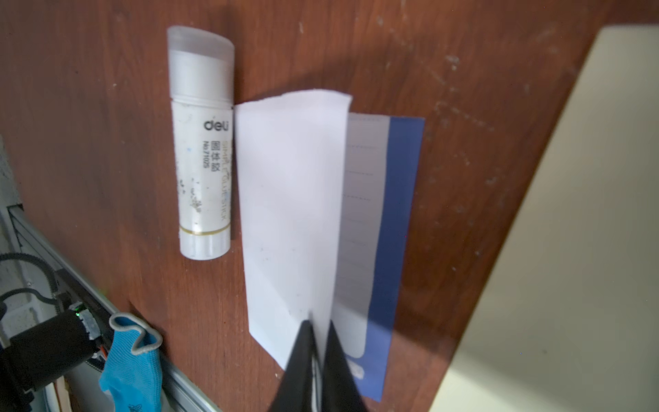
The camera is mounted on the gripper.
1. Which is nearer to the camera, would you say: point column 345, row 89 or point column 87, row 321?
point column 345, row 89
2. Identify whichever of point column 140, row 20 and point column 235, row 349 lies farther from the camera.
point column 235, row 349
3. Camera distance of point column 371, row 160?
86 mm
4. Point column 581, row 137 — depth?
60 mm
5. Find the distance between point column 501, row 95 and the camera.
66 mm
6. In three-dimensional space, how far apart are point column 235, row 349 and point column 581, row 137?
201 mm
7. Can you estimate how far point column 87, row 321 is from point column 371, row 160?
375 mm
